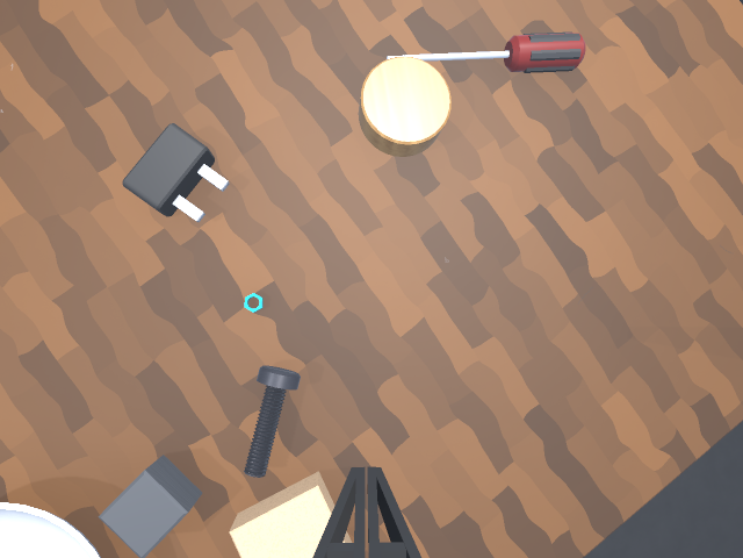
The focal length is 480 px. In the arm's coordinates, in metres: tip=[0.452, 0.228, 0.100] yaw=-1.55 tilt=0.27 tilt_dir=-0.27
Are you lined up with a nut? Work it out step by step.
Nut: at (260, 302)
Going straight down, the gripper lands at: (343, 387)
Offset right in the picture ≈ -0.046 m
Offset up in the picture ≈ 0.049 m
Picture right, in the arm's axes = (cos(yaw), sin(yaw)) = (cos(-1.55), sin(-1.55)) = (0.021, -1.000)
Picture up, in the arm's axes = (-sin(yaw), cos(yaw)) = (1.000, 0.021)
Move = offset right · picture right + offset up · picture up = -0.046 · (0.021, -1.000) + 0.049 · (1.000, 0.021) = (0.048, 0.047) m
New position = tip + move = (0.452, 0.228) + (0.048, 0.047) = (0.500, 0.275) m
Distance to move = √(0.048² + 0.047²) = 0.067 m
Lined up (within 0.02 m)? 0.067 ≥ 0.02, so no
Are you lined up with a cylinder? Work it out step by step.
Cylinder: at (403, 106)
Going straight down, the gripper lands at: (343, 387)
Offset right in the picture ≈ 0.034 m
Offset up in the picture ≈ 0.158 m
Picture right, in the arm's axes = (cos(yaw), sin(yaw)) = (cos(-1.55), sin(-1.55)) = (0.021, -1.000)
Picture up, in the arm's axes = (-sin(yaw), cos(yaw)) = (1.000, 0.021)
Move = offset right · picture right + offset up · picture up = 0.034 · (0.021, -1.000) + 0.158 · (1.000, 0.021) = (0.159, -0.031) m
New position = tip + move = (0.452, 0.228) + (0.159, -0.031) = (0.611, 0.197) m
Distance to move = √(0.159² + (-0.031)²) = 0.162 m
Lined up (within 0.02 m)? 0.162 ≥ 0.02, so no
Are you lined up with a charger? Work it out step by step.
Charger: at (173, 172)
Going straight down, the gripper lands at: (343, 387)
Offset right in the picture ≈ -0.090 m
Offset up in the picture ≈ 0.119 m
Picture right, in the arm's axes = (cos(yaw), sin(yaw)) = (cos(-1.55), sin(-1.55)) = (0.021, -1.000)
Picture up, in the arm's axes = (-sin(yaw), cos(yaw)) = (1.000, 0.021)
Move = offset right · picture right + offset up · picture up = -0.090 · (0.021, -1.000) + 0.119 · (1.000, 0.021) = (0.117, 0.092) m
New position = tip + move = (0.452, 0.228) + (0.117, 0.092) = (0.569, 0.320) m
Distance to move = √(0.117² + 0.092²) = 0.149 m
Lined up (within 0.02 m)? 0.149 ≥ 0.02, so no
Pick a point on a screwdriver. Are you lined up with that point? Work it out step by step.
Screwdriver: at (527, 52)
Going straight down, the gripper lands at: (343, 387)
Offset right in the picture ≈ 0.110 m
Offset up in the picture ≈ 0.195 m
Picture right, in the arm's axes = (cos(yaw), sin(yaw)) = (cos(-1.55), sin(-1.55)) = (0.021, -1.000)
Picture up, in the arm's axes = (-sin(yaw), cos(yaw)) = (1.000, 0.021)
Move = offset right · picture right + offset up · picture up = 0.110 · (0.021, -1.000) + 0.195 · (1.000, 0.021) = (0.197, -0.106) m
New position = tip + move = (0.452, 0.228) + (0.197, -0.106) = (0.649, 0.122) m
Distance to move = √(0.197² + (-0.106)²) = 0.224 m
Lined up (within 0.02 m)? 0.224 ≥ 0.02, so no
